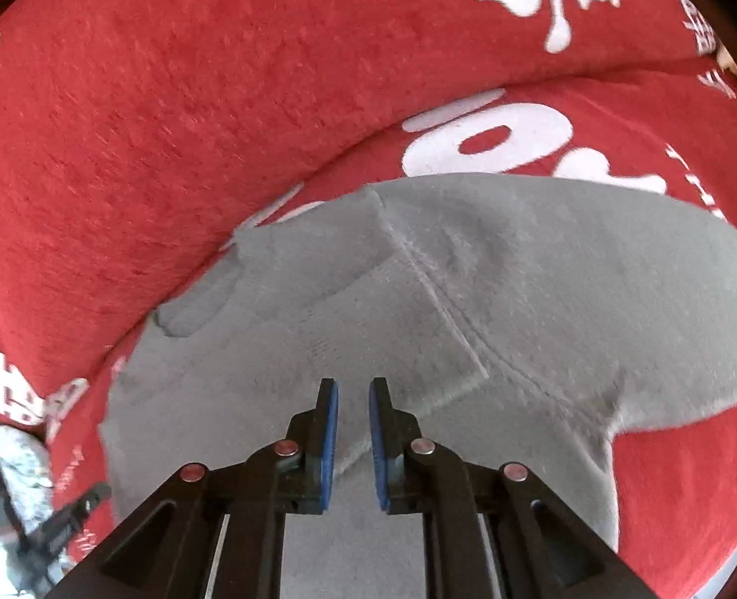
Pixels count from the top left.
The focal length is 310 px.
How far does the camera sit from the red cloth seen at (x=159, y=120)? Roughly is fine.
Answer: 5 in
Which one's nearer, pixel (x=348, y=352) or pixel (x=555, y=421)?
Answer: Pixel (x=555, y=421)
Is pixel (x=240, y=138) more in the foreground than pixel (x=509, y=314)? (Y/N)
Answer: N
In terms of depth, which comes first from the camera: pixel (x=568, y=458) or pixel (x=153, y=156)?
Answer: Pixel (x=568, y=458)
